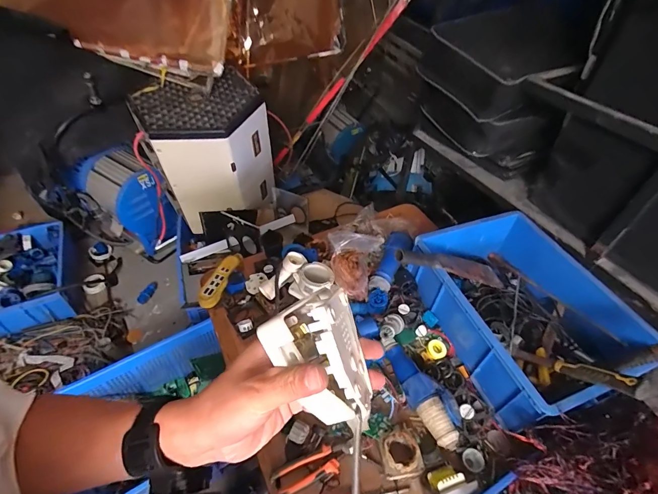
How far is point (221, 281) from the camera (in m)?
0.994
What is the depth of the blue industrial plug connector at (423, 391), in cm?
77.8
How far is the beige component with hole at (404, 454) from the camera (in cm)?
71.1
